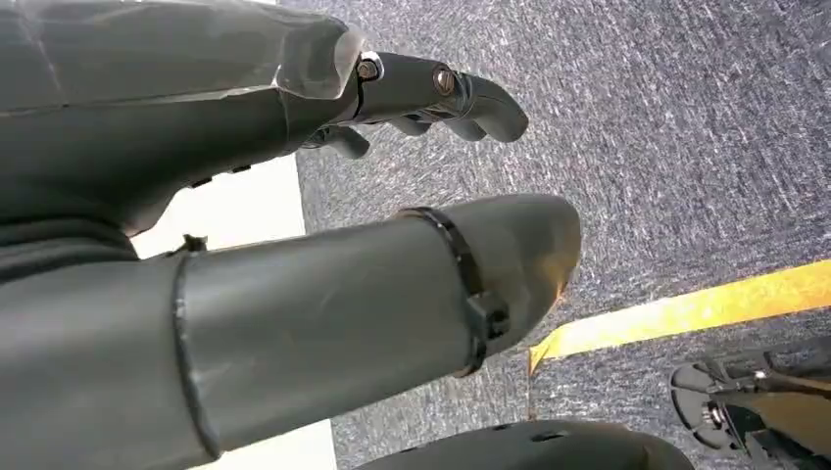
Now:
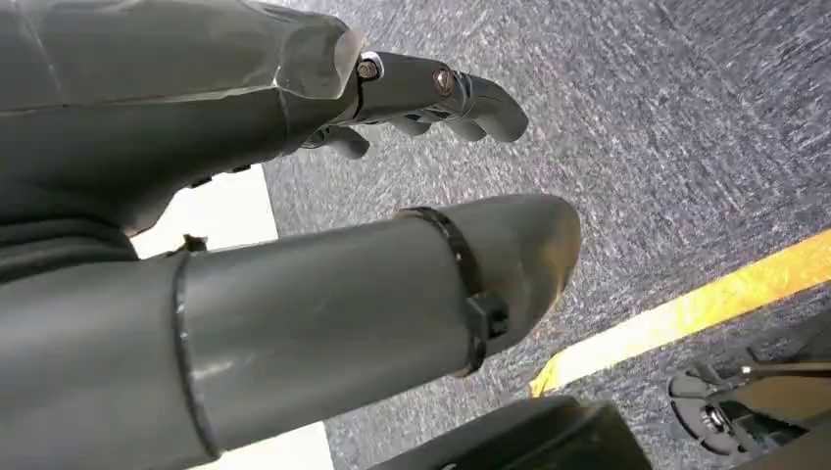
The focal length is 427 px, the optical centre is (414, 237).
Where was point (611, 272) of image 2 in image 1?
[635, 253]
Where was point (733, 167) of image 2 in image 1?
[796, 163]
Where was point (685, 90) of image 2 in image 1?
[762, 68]
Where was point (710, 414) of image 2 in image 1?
[712, 411]
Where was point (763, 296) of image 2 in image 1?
[795, 303]
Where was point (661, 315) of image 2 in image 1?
[680, 305]
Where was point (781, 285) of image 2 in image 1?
[817, 295]
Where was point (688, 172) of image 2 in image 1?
[743, 161]
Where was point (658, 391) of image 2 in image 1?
[660, 377]
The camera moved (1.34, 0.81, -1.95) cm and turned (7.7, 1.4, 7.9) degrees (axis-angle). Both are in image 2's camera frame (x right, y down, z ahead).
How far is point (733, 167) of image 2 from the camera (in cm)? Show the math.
Match in image 1: (796, 163)
Lens distortion: small
Without the rotation = (796, 163) rotated by (-7.7, -1.4, -7.9) degrees = (760, 173)
Disparity in x = 760 − 733 = 27 px
Pixels from centre = 760 − 414 = 346 px
Depth = (focal length × move right − pixels from centre × move ahead) / disparity = (427 × 1.34 − 346 × (-1.95)) / 27 = (572.18 − (-674.7)) / 27 = 1246.88 / 27 = 46.2 cm
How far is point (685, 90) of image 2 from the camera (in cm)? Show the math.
Match in image 1: (762, 68)
Lens distortion: small
Without the rotation = (762, 68) rotated by (-7.7, -1.4, -7.9) degrees = (708, 92)
Disparity in x = 708 − 685 = 23 px
Pixels from centre = 708 − 414 = 294 px
Depth = (focal length × move right − pixels from centre × move ahead) / disparity = (427 × 1.34 − 294 × (-1.95)) / 23 = (572.18 − (-573.3)) / 23 = 1145.48 / 23 = 49.8 cm
